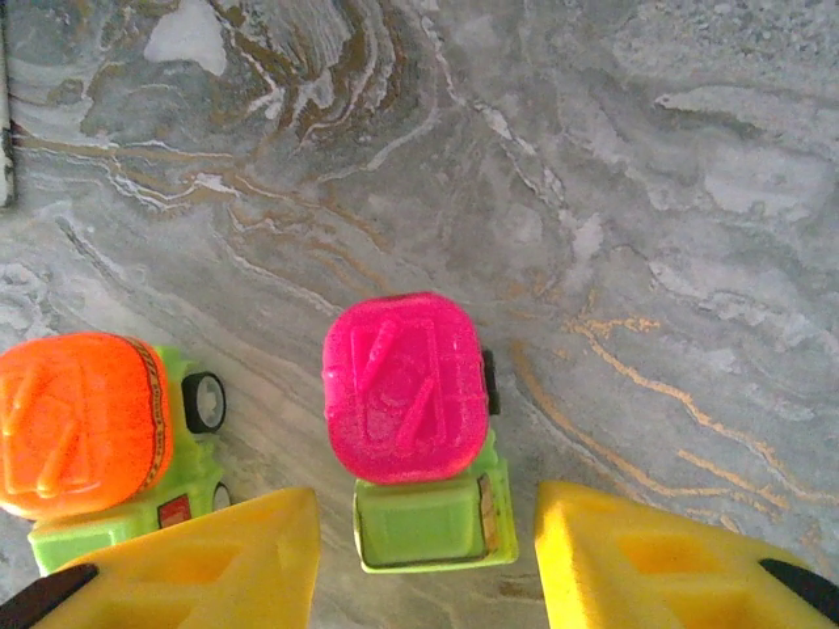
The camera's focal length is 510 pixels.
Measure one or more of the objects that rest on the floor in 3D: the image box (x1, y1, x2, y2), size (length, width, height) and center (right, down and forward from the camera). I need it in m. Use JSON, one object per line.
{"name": "pink and green toy truck", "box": [322, 294, 518, 573], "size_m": [0.046, 0.026, 0.033], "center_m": [0.001, 0.021, 0.092]}

